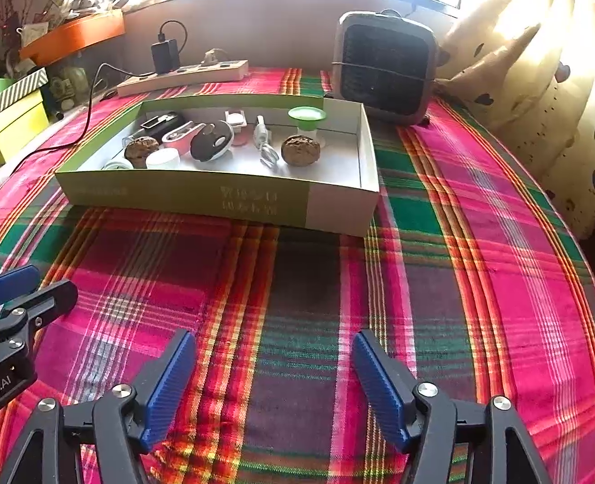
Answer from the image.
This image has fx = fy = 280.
From where the picture was taken, point (408,404) is about 6.6 centimeters away.
How much farther point (138,276) is than point (261,376) from the camera: 3.1 centimeters.
The camera is separated from point (306,339) by 12.3 centimeters.
The distance separating point (264,296) and point (306,339) is roughly 3.1 centimeters.
